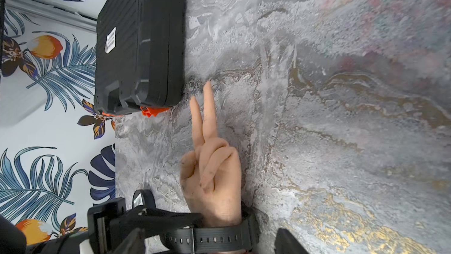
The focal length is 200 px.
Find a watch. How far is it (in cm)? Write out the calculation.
Location: (193, 241)
Opposite edges: (176, 252), (258, 224)
Size in pixels = √((258 − 176)² + (252 − 224)²) = 87 px
Physical size ≈ 9.1 cm
Depth = focal length × physical size / size in pixels = 200 × 9.1 / 87 = 20.9 cm
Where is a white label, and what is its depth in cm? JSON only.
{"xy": [110, 41], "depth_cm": 47.2}
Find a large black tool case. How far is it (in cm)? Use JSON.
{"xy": [140, 18], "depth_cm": 33.1}
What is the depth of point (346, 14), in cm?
17.9
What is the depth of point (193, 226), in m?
0.218
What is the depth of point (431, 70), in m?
0.139
